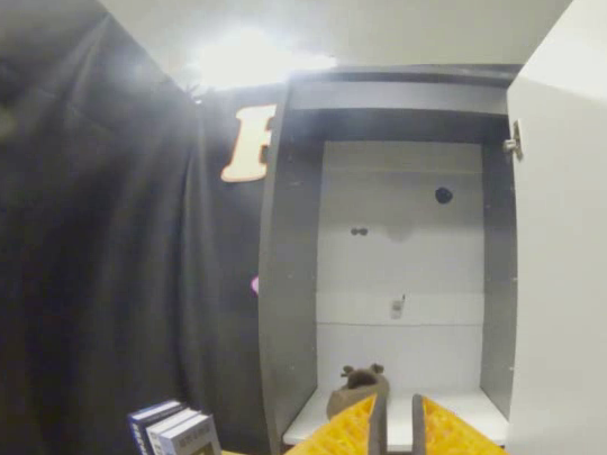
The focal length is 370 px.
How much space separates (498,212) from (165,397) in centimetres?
103.7

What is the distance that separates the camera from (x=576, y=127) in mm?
275

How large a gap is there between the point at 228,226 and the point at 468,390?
32.14 inches

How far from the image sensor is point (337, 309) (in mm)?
747

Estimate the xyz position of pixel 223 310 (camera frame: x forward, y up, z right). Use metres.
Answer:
(1.020, -0.263, -0.240)

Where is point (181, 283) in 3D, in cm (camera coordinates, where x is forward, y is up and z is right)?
(106.5, -18.3, -37.7)

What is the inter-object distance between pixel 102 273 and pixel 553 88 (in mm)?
1009

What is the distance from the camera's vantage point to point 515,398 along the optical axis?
397 mm

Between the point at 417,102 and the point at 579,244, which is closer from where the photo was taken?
the point at 579,244

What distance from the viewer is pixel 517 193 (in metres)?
0.441

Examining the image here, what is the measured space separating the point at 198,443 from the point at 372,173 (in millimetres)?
761

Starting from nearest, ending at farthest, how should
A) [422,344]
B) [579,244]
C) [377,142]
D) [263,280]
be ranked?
1. [579,244]
2. [263,280]
3. [422,344]
4. [377,142]

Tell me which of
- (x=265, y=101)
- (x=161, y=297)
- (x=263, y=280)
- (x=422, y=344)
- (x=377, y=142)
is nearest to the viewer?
(x=263, y=280)

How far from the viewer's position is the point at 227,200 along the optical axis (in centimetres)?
112.4

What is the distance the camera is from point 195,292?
104.6cm

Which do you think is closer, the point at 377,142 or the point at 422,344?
the point at 422,344

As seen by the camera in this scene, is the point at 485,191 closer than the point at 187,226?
Yes

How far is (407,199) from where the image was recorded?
0.770 meters

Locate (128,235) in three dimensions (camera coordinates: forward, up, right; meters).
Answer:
(0.954, -0.016, -0.498)

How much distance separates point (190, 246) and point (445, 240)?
0.732 metres

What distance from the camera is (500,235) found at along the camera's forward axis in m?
0.576

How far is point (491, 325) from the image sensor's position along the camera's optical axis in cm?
59.8

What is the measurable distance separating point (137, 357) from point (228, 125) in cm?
88.2
